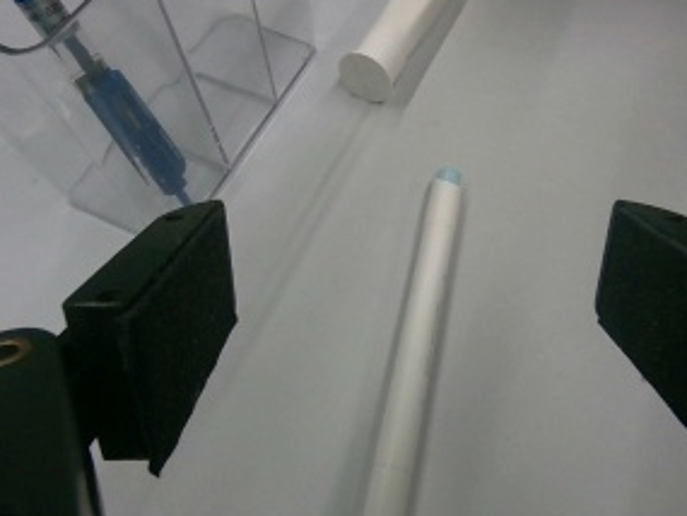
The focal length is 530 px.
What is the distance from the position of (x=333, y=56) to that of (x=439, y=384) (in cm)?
16.9

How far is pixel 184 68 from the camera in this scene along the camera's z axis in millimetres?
177

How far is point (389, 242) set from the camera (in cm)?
21.5

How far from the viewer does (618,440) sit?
175 mm

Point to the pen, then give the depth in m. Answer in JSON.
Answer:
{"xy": [418, 329], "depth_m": 0.186}

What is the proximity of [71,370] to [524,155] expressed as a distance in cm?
20.4

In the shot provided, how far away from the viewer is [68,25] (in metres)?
0.133

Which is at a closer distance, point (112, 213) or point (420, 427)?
point (420, 427)

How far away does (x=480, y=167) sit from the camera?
22.8 centimetres

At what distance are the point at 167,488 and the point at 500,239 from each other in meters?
0.153

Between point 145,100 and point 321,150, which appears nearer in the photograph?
point 145,100

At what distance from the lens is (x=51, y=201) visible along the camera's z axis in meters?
0.234

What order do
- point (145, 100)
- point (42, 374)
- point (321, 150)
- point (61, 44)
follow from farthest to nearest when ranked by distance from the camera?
point (321, 150) → point (145, 100) → point (61, 44) → point (42, 374)

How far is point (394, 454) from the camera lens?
0.554ft

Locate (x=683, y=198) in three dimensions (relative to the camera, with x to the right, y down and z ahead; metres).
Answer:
(0.147, -0.026, 0.215)

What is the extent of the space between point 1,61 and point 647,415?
224mm

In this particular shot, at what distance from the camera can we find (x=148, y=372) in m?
0.077

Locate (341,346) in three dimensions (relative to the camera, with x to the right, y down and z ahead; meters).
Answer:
(0.000, 0.033, 0.197)
